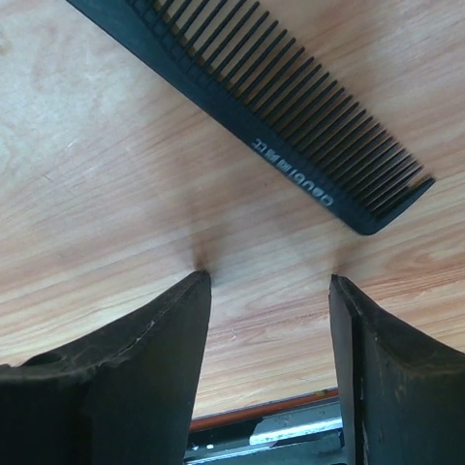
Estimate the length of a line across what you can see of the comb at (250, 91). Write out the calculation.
Actual size ≈ 2.7 cm
Opposite edges: (223, 125), (293, 38)
Size in the image = √((293 - 223)² + (125 - 38)²) = 112 px
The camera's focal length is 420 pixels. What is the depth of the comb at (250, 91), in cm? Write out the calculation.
Depth = focal length · actual size / size in the image = 420 · 2.7 / 112 = 10.1 cm
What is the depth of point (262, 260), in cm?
14.4
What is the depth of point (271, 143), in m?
0.111
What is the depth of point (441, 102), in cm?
10.8
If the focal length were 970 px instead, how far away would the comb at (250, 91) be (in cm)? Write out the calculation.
Depth = focal length · actual size / size in the image = 970 · 2.7 / 112 = 23.4 cm
